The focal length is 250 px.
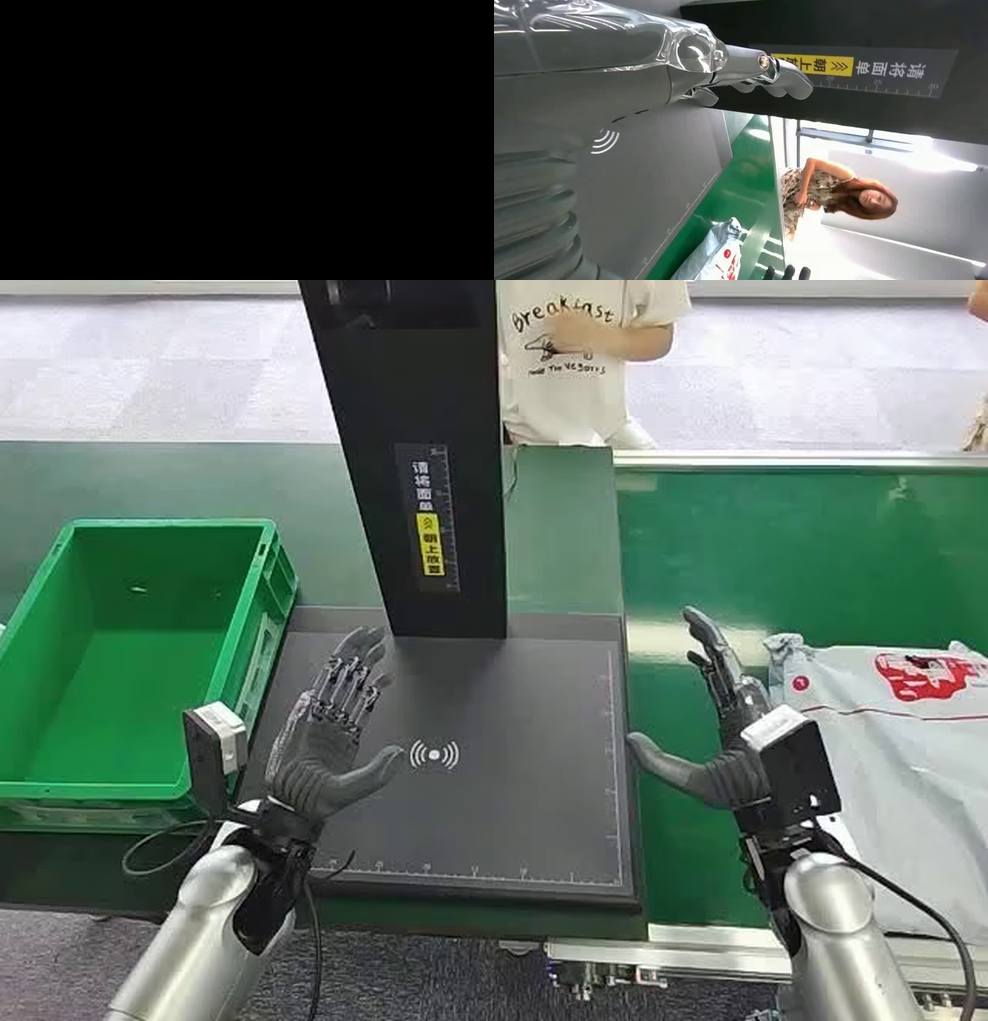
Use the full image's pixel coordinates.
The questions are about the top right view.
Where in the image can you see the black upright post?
(873,35)

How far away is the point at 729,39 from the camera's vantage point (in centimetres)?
29.6
